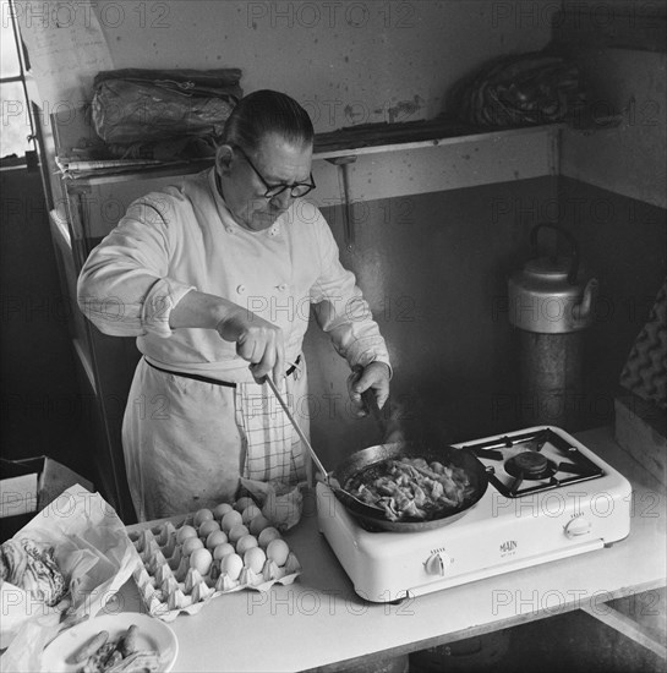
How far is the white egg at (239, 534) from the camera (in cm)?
220.9
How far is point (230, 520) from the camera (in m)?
2.260
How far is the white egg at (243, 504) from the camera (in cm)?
238.3
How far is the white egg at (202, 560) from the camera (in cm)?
210.0
